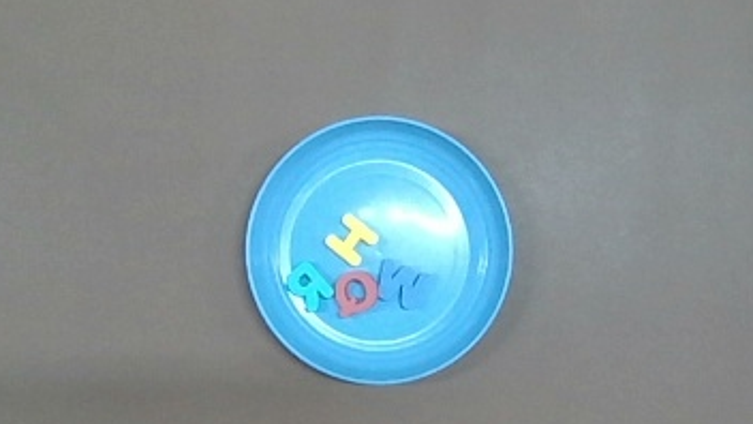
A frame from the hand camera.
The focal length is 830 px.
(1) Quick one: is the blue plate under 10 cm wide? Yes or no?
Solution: no
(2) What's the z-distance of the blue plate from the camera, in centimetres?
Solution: roughly 62.8 cm
